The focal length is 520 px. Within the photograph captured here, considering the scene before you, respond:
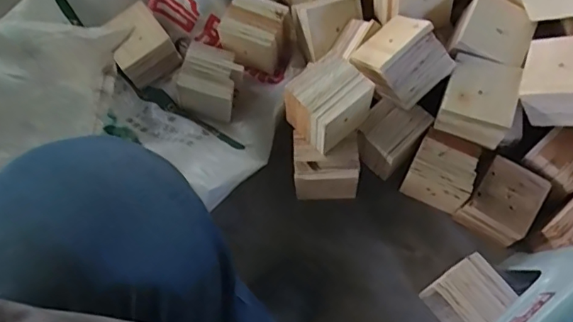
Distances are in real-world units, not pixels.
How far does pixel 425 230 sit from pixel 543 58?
1.002 ft

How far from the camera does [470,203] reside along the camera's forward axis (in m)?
0.756

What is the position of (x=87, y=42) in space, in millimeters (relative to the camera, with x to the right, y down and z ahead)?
(-307, -182, 804)

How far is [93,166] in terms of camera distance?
0.302m

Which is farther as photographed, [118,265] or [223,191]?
[223,191]

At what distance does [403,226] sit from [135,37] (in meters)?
0.557

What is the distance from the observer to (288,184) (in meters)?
0.841

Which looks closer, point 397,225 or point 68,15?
point 397,225

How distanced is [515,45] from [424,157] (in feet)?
0.669

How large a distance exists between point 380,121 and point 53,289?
598 millimetres

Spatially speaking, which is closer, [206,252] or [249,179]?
[206,252]

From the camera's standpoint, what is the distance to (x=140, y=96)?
1015 millimetres

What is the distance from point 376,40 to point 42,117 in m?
0.491

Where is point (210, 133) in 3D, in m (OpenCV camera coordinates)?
(-0.124, -0.045, 0.853)

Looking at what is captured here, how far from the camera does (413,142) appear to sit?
2.559ft

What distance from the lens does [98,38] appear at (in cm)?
81.9

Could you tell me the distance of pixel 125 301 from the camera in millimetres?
300

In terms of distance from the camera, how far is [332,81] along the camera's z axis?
72.0 centimetres

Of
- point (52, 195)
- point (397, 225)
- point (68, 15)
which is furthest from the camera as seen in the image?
point (68, 15)

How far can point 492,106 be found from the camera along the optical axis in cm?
71.6

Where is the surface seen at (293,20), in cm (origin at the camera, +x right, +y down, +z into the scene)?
(1.2, -25.0, 92.9)

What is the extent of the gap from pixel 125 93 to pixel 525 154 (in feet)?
2.310

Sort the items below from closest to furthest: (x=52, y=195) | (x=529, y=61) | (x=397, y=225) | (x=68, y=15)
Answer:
(x=52, y=195), (x=529, y=61), (x=397, y=225), (x=68, y=15)
